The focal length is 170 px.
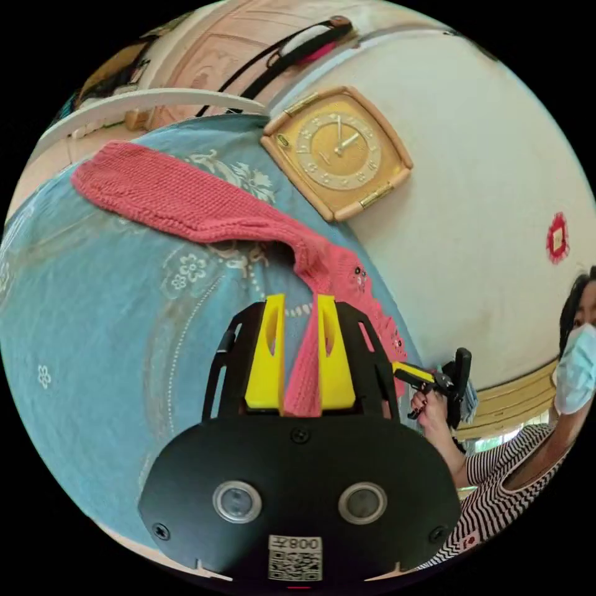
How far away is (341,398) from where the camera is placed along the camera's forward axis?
0.06 metres

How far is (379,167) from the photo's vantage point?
42.7cm

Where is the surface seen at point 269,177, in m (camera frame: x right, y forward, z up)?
(-0.081, 0.379, 0.326)

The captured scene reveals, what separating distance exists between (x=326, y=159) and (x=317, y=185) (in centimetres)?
9.3

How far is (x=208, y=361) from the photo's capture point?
18.2 cm

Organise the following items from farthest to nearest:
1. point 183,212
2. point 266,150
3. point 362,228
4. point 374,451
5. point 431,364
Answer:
point 431,364 → point 362,228 → point 266,150 → point 183,212 → point 374,451

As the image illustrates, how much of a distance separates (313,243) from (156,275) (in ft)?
0.85

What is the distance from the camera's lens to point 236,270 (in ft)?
0.80

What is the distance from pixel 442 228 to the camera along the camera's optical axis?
54.1 cm

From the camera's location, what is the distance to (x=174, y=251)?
0.18m

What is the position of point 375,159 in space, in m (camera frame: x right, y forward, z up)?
(0.243, 0.412, 0.461)

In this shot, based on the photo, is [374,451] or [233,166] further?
[233,166]

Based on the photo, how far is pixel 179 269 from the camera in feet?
0.61

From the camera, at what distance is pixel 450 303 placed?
755 mm

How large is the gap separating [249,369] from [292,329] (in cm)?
22.1

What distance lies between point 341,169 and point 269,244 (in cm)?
38.9

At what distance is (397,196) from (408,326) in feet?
2.48

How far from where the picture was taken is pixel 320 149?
41.5cm

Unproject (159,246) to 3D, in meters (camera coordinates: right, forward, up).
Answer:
(-0.178, 0.171, 0.071)

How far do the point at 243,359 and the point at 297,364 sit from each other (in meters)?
0.21

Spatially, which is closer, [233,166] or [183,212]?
[183,212]

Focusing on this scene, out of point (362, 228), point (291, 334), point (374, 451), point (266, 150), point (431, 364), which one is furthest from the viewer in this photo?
point (431, 364)
